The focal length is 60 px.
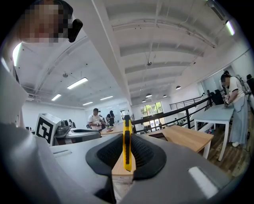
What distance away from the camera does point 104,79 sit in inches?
148.13

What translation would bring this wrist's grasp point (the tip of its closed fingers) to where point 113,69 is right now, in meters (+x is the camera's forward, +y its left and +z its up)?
(1.064, 0.276, 0.773)

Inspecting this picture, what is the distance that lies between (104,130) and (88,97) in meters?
5.085

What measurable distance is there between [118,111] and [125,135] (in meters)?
5.842

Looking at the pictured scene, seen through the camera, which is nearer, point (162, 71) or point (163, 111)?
point (162, 71)

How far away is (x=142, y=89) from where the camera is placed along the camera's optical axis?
6.168 m

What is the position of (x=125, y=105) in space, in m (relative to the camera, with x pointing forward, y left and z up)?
(5.982, 0.172, -0.257)

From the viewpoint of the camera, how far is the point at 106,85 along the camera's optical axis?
4.578 meters

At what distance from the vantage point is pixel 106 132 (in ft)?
5.505

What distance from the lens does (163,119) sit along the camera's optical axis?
306.92 inches

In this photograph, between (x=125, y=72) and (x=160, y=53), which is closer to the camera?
(x=160, y=53)

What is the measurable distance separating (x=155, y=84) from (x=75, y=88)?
730.3 cm

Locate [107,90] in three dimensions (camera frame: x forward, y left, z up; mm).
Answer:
(5289, 1836, 1228)

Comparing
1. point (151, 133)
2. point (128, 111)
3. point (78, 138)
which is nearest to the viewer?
point (78, 138)

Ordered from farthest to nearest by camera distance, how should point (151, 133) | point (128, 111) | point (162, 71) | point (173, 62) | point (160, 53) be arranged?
point (128, 111) > point (162, 71) > point (173, 62) > point (160, 53) > point (151, 133)

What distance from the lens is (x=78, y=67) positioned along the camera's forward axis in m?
2.131

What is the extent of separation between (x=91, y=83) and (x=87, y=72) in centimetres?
120.2

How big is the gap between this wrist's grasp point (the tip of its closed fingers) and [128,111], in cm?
583.3

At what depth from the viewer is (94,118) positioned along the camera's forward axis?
1938 mm

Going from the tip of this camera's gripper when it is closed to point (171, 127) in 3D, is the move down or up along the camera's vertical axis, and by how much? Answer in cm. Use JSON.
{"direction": "down", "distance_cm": 41.0}

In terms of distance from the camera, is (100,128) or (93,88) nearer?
(100,128)

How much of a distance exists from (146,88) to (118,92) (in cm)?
310.1

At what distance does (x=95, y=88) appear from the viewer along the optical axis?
452.9 cm

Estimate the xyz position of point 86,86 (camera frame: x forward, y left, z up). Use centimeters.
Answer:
(388.4, 298.4, 122.8)

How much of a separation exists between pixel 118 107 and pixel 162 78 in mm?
4917

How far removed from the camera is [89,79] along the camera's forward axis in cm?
327.5

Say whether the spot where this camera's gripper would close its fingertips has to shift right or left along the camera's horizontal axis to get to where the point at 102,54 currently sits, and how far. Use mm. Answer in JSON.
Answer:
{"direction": "left", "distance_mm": 380}
